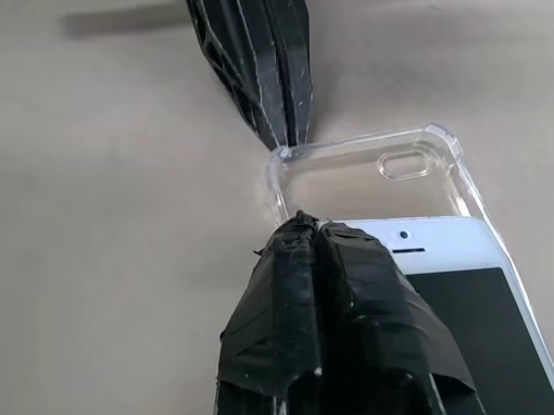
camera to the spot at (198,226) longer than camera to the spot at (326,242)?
Yes
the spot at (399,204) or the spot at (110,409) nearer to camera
The spot at (110,409)
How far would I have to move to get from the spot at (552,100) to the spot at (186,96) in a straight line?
115 millimetres
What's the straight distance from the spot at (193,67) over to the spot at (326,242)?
86 millimetres
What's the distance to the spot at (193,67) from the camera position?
139 millimetres
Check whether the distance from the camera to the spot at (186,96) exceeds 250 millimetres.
No
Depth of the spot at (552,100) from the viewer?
134 millimetres
